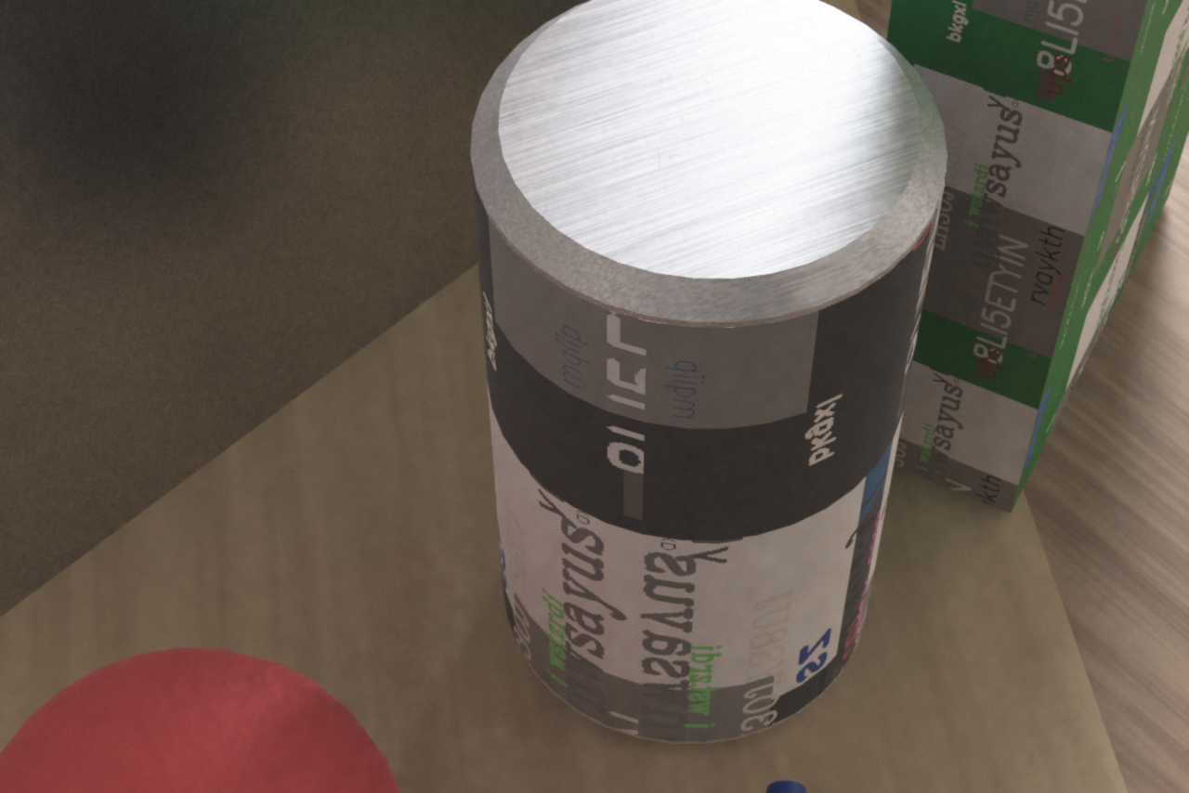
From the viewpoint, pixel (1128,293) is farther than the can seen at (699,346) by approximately 153 mm.
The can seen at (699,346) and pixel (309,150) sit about 121 mm from each other.
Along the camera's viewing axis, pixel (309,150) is 371 mm out.
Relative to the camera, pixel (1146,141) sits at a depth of 363 mm.
